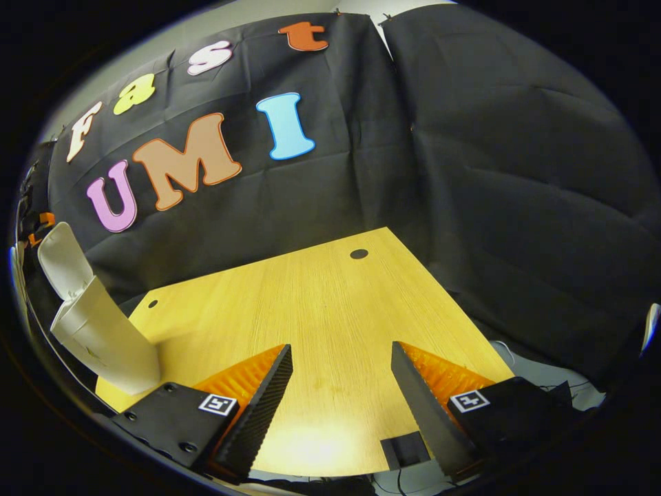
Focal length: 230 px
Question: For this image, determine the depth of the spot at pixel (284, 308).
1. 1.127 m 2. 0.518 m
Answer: 2

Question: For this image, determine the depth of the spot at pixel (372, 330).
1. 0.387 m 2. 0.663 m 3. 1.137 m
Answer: 1

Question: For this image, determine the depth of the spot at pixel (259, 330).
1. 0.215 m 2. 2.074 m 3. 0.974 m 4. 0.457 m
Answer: 4

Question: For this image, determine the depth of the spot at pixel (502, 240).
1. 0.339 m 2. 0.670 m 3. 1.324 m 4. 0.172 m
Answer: 2

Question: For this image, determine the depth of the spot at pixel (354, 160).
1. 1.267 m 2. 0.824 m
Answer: 2

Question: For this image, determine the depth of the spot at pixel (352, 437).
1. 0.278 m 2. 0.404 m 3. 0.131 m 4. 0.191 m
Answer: 4

